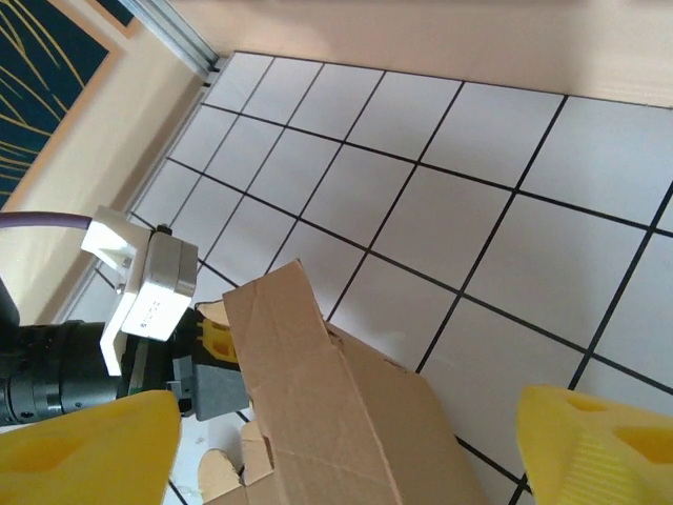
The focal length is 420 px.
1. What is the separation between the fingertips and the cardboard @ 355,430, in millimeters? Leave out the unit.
77
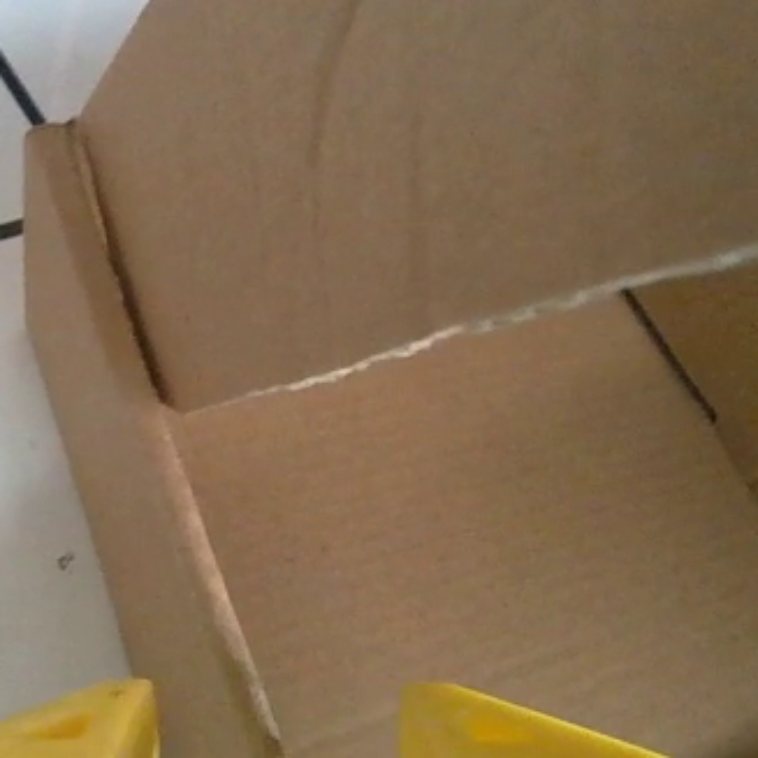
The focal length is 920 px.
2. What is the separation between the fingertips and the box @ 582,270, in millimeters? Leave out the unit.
56
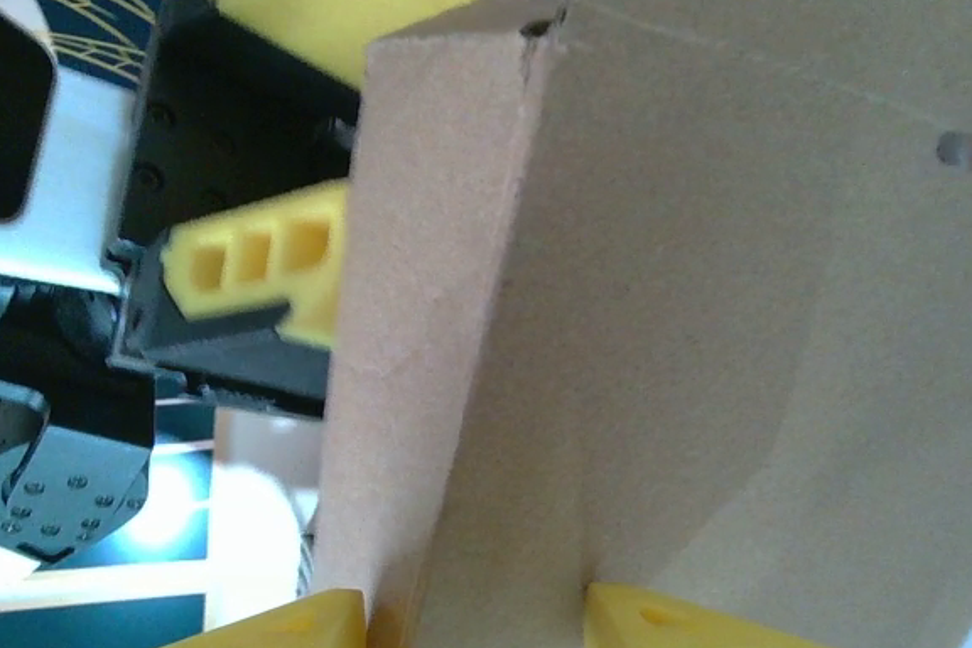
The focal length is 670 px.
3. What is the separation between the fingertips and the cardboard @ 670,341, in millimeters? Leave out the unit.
46
